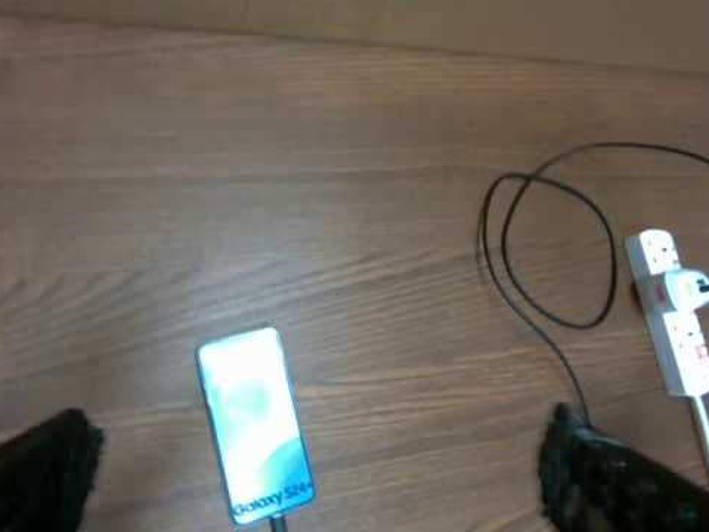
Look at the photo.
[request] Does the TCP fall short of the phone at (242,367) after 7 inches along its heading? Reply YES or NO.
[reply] YES.
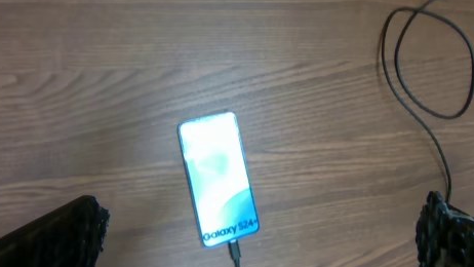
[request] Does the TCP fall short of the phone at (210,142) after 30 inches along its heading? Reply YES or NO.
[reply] NO.
